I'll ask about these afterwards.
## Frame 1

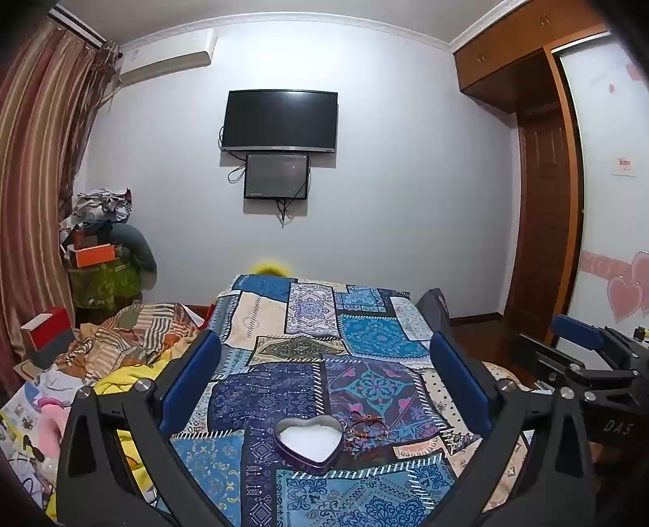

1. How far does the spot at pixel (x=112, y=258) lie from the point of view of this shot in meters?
1.120 m.
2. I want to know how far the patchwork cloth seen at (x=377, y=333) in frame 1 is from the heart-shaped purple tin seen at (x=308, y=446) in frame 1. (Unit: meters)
0.556 m.
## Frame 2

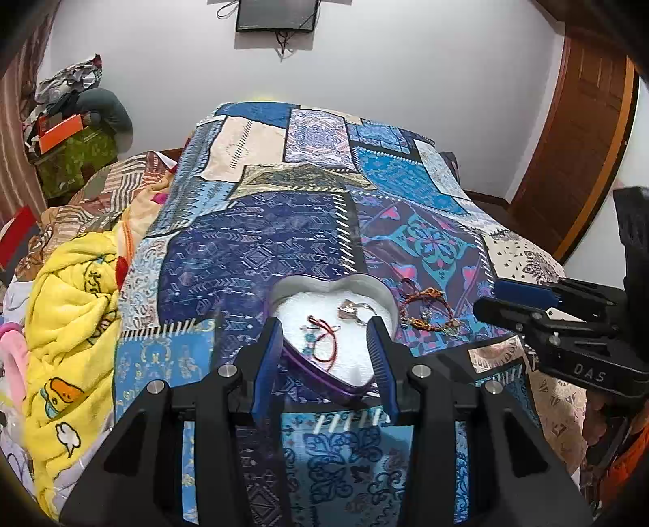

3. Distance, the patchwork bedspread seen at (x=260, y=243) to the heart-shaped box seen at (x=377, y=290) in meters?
0.130 m.
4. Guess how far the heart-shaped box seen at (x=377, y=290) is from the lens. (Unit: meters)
0.202 m.
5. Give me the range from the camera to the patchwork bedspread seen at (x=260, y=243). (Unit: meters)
0.255 m.
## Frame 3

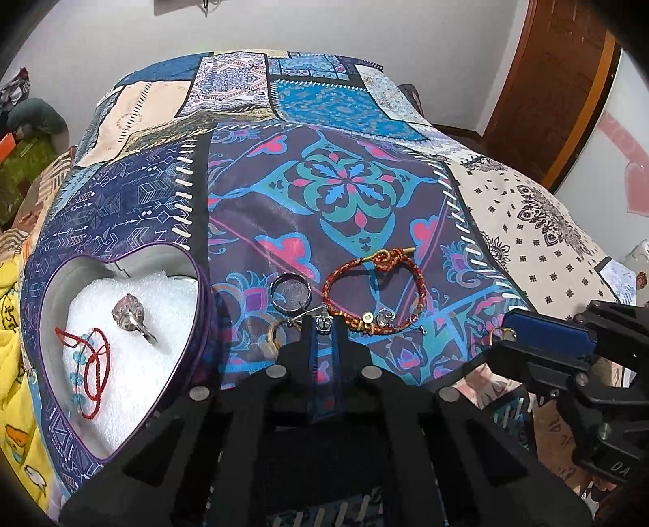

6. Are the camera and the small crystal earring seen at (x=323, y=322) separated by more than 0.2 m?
No.
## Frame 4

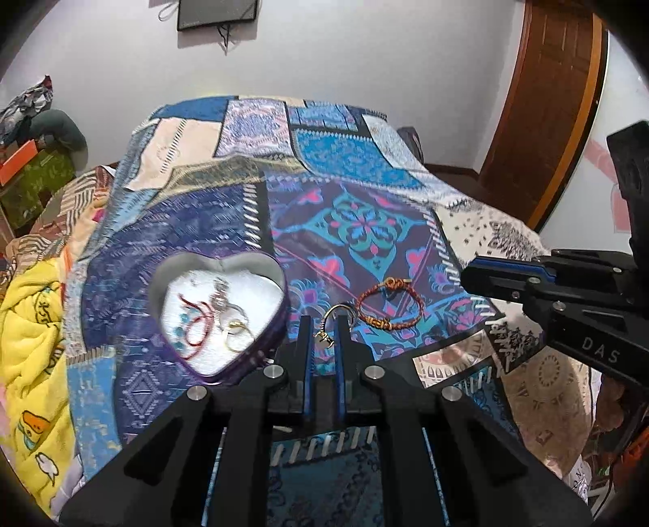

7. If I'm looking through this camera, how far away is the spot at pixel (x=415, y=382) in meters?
0.159 m.
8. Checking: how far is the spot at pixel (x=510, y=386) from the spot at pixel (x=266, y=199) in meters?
0.303 m.
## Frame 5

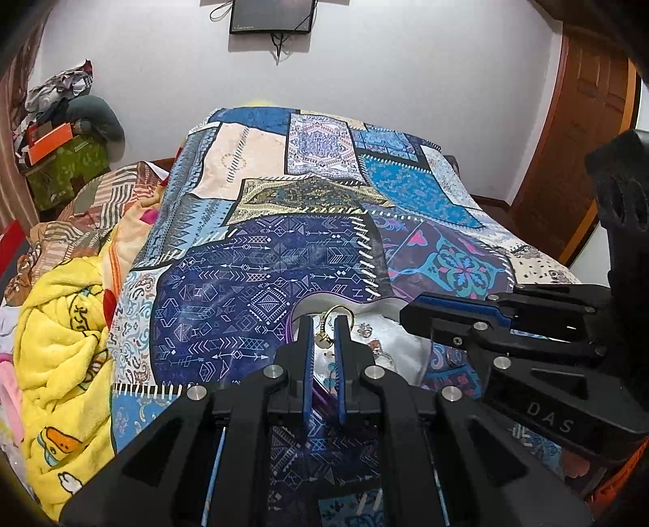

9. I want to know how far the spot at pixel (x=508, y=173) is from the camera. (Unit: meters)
1.627 m.
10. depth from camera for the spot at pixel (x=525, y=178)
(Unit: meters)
1.531 m.
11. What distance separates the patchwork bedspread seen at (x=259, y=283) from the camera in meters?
0.206 m.
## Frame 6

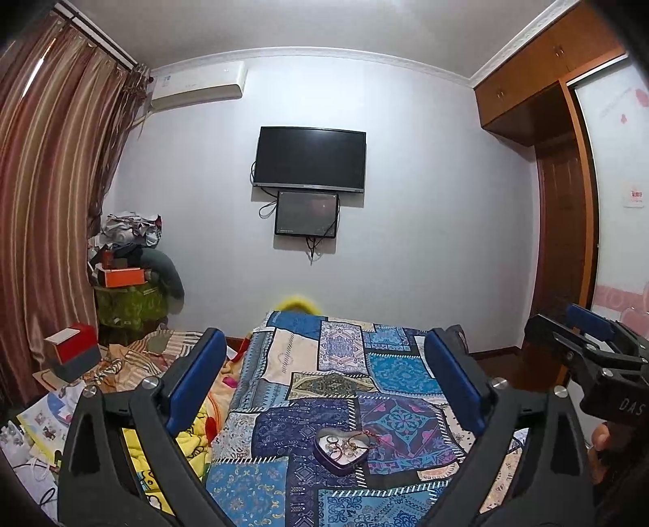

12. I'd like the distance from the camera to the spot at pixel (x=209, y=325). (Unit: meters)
1.703 m.
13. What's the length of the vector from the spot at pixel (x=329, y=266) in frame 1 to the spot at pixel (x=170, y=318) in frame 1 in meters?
1.071 m.
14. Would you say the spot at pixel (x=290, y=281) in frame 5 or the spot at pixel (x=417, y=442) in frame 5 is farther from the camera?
The spot at pixel (x=290, y=281) in frame 5.
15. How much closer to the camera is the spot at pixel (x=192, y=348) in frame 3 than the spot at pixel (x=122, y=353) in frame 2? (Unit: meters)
0.121 m.
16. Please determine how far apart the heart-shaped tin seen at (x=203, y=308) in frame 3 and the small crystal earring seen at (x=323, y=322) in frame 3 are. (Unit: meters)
0.060 m.
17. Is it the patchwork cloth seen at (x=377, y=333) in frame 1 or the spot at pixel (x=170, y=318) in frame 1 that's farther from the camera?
The spot at pixel (x=170, y=318) in frame 1.
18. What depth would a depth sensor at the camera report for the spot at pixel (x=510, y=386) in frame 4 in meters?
0.152 m.
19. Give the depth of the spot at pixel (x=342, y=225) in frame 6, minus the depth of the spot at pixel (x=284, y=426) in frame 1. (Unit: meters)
1.366 m.
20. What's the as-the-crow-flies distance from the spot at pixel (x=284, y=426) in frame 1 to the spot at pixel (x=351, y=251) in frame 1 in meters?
1.447 m.
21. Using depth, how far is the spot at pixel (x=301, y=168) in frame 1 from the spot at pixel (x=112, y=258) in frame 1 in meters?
1.343 m.
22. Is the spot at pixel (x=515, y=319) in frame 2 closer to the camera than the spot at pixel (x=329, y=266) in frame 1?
Yes.
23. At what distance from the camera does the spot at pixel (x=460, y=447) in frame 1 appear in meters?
0.264 m.
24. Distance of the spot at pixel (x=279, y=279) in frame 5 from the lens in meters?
0.212 m.
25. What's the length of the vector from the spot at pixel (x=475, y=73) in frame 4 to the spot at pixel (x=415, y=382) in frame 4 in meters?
2.080 m.
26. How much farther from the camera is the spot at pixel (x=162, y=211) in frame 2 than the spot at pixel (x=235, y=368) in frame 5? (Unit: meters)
0.178 m.
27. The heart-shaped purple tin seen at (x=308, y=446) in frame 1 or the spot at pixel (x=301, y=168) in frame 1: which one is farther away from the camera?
The spot at pixel (x=301, y=168) in frame 1.
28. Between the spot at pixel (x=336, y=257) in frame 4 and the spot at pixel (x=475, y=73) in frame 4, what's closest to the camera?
The spot at pixel (x=336, y=257) in frame 4.
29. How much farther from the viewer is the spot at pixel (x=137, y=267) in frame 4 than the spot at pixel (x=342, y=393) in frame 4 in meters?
0.110 m.
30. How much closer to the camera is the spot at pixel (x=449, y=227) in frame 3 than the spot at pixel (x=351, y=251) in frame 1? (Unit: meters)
1.529 m.
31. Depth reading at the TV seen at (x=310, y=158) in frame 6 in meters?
1.561 m.
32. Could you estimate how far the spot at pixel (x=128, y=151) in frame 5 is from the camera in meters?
1.075 m.
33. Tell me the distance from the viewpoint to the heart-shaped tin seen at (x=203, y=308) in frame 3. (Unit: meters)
0.089 m.
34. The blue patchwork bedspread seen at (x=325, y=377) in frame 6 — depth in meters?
0.680 m.
